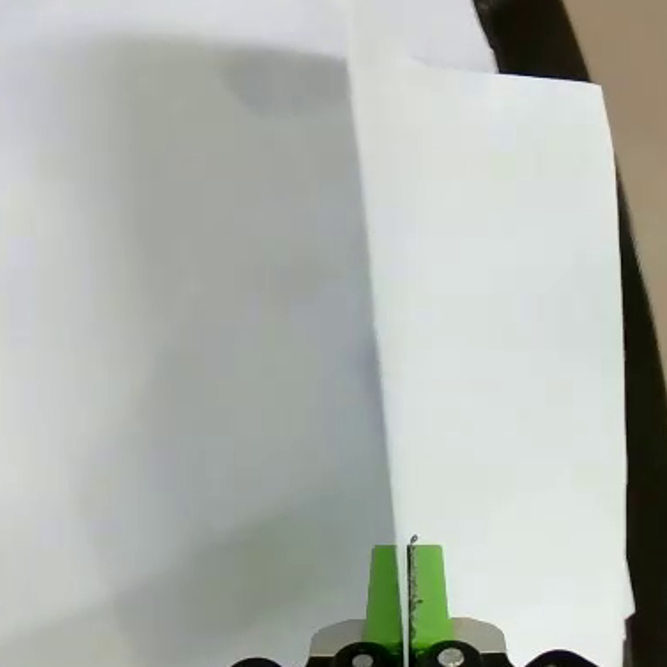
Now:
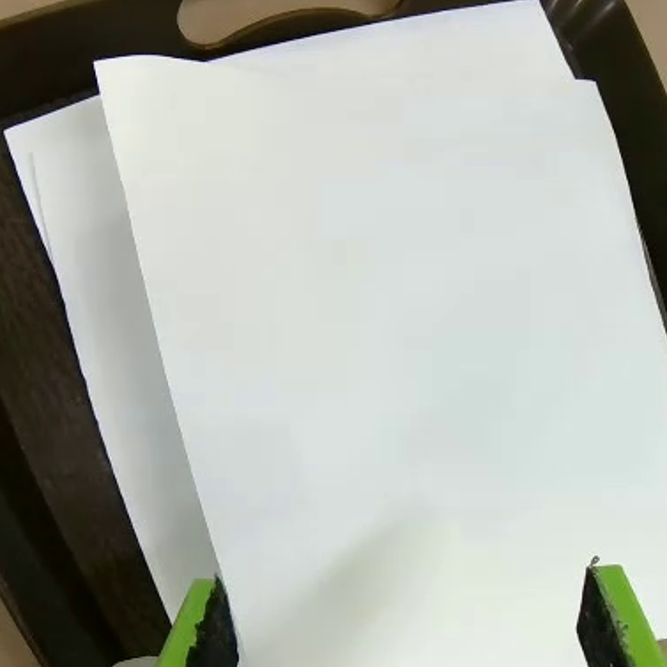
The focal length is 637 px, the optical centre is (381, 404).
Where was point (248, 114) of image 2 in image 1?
[113, 34]
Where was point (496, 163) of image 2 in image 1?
[393, 120]
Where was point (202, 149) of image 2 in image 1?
[54, 67]
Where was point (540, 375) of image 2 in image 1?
[428, 363]
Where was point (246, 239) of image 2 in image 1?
[89, 172]
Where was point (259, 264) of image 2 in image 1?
[100, 201]
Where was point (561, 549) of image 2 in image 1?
[446, 565]
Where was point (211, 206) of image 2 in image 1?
[54, 130]
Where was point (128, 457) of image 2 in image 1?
out of view
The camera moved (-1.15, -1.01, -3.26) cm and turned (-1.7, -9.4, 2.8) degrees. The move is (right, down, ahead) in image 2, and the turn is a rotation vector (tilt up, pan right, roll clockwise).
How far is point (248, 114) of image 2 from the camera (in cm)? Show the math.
Same point in image 1: (113, 34)
Lens distortion: too large to triangulate
Depth ≈ 17.8 cm
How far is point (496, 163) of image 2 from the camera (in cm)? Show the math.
Same point in image 1: (393, 120)
Lens distortion: too large to triangulate
Depth ≈ 21.9 cm
